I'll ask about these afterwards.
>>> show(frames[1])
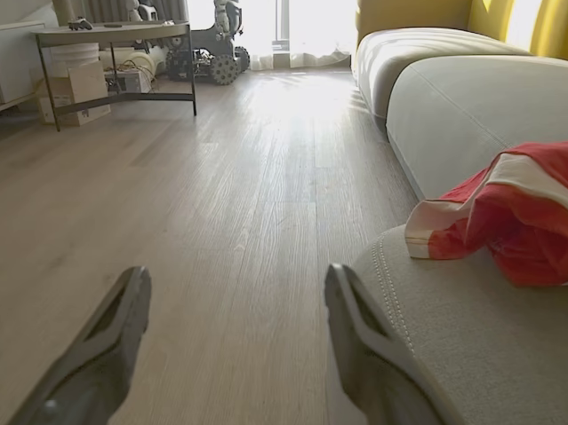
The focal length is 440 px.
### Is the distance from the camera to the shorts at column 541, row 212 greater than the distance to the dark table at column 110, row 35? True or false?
False

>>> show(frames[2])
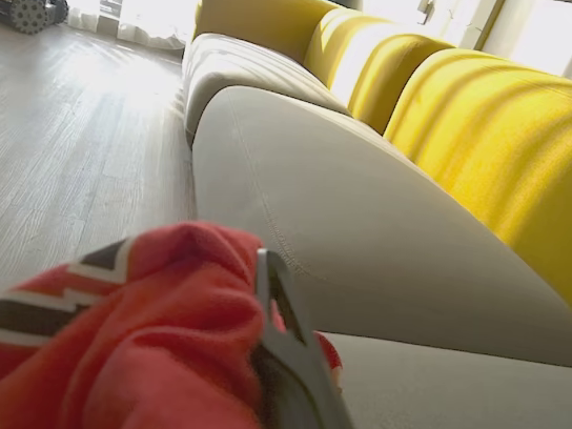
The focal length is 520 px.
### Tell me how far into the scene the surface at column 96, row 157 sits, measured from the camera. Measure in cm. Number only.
165.8

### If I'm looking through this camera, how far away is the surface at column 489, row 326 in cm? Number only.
77.5

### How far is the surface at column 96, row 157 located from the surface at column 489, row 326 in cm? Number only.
130.7

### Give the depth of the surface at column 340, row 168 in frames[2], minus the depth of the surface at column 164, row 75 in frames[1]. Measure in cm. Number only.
-256.6

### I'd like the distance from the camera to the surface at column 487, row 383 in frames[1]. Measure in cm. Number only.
30.2

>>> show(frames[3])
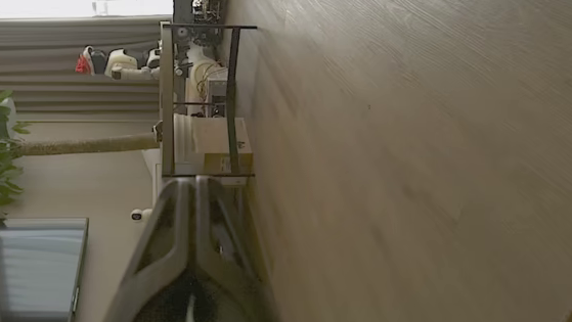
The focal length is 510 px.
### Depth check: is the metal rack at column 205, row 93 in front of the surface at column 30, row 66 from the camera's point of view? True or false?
True

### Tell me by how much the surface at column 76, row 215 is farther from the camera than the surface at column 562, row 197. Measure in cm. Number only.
237.7

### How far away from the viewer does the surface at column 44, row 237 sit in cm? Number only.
283.4

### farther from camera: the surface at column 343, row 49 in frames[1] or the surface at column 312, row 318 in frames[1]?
surface at column 343, row 49 in frames[1]

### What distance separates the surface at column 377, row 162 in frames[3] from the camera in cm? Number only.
124.1

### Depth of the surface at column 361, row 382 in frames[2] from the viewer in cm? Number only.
48.2

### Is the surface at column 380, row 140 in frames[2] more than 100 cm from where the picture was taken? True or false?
True

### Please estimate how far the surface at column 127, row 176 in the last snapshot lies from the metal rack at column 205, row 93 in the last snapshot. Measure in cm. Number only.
87.5

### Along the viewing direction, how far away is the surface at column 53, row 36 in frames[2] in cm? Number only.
313.3

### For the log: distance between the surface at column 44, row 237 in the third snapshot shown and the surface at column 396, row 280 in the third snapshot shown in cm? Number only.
232.9

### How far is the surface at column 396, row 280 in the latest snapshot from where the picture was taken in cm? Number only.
118.4

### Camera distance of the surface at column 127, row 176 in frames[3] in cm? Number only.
344.4

